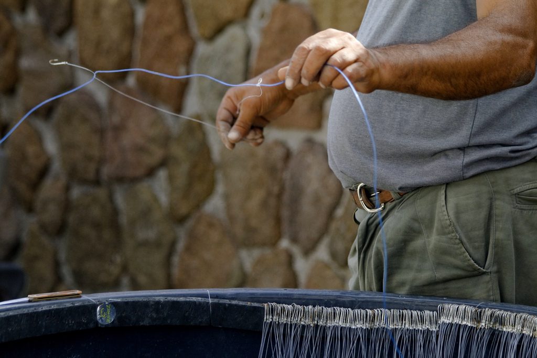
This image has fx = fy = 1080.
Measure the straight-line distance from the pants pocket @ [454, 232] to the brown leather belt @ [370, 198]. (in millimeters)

201

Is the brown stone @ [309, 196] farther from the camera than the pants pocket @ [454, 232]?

Yes.

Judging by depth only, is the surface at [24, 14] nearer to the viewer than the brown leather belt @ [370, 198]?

No.

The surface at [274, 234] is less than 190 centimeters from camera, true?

No.

